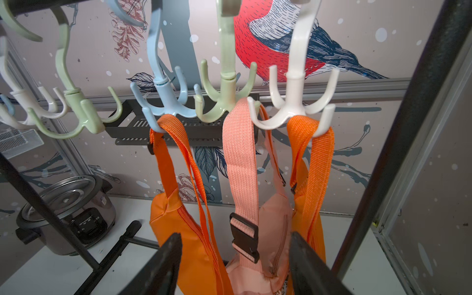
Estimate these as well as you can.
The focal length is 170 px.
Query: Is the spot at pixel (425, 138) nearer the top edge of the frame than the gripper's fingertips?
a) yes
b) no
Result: a)
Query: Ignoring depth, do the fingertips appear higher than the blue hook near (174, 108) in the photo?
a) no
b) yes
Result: a)
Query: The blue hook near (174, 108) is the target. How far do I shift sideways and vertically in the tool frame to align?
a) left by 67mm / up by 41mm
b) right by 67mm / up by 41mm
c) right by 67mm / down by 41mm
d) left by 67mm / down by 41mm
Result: a)
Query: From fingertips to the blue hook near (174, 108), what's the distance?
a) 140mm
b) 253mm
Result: a)
